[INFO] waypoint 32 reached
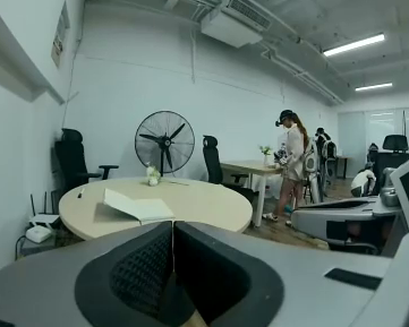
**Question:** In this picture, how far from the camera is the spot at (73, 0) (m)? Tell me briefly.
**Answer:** I'd say 0.9 m.

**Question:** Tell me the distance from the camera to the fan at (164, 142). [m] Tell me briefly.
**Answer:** The fan at (164, 142) sits about 2.1 m away.

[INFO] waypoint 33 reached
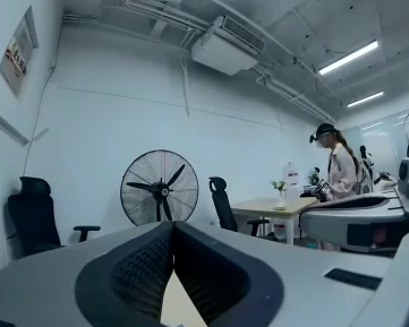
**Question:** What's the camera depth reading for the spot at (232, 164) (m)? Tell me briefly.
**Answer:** It's 2.8 m away.

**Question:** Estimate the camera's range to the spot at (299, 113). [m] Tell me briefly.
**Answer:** 5.2 m from the camera.

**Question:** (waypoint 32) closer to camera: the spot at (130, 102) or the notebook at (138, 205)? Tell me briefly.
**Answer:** The notebook at (138, 205) is the nearer one.

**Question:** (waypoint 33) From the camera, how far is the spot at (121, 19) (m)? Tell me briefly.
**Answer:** 1.7 m.

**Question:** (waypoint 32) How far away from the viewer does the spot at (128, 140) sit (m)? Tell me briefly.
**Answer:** Estimated at 2.1 m.

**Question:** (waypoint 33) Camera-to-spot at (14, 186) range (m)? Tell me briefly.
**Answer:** Approximately 0.9 m.

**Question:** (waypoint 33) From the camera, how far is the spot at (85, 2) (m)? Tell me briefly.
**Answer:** The camera is 1.1 m from the spot at (85, 2).

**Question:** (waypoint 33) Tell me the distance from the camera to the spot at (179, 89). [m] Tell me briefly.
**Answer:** The camera is 2.3 m from the spot at (179, 89).

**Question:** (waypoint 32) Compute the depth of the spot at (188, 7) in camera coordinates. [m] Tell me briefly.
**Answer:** That's 2.2 m.

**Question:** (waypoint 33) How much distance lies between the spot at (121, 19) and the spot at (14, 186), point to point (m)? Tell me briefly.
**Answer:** Just about 2.4 m.

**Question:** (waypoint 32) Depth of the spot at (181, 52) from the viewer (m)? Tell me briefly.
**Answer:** The spot at (181, 52) sits about 2.4 m away.

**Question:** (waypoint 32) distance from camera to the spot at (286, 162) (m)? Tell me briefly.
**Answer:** Close to 2.4 m.

